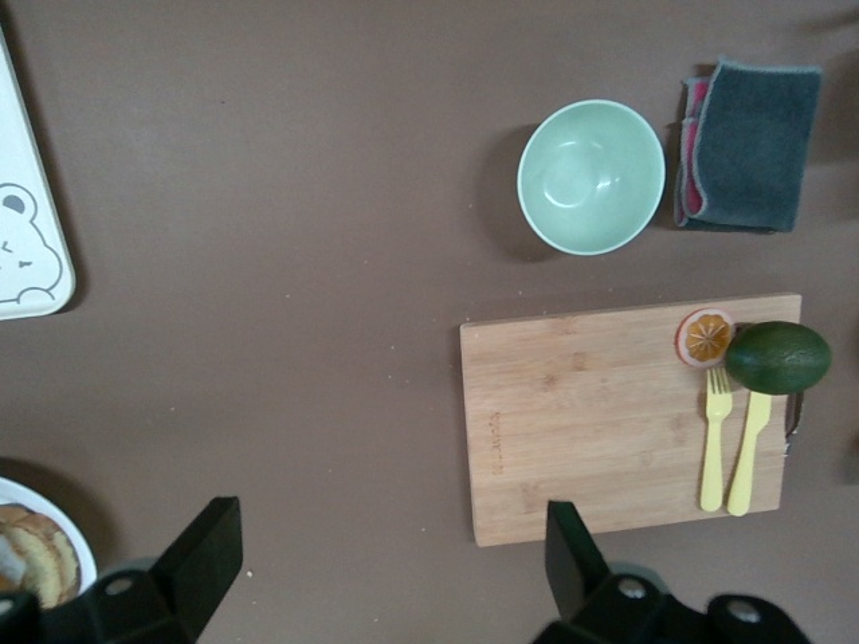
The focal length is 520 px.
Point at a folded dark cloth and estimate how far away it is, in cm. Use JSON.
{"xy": [749, 144], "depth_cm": 44.8}
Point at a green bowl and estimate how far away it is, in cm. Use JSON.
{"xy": [592, 176], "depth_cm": 44.9}
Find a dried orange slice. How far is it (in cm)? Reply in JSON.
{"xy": [705, 337], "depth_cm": 48.9}
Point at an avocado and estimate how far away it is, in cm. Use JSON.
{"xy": [779, 357], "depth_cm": 44.2}
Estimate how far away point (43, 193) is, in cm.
42.9
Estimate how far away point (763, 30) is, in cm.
44.2
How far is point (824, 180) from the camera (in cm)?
47.8
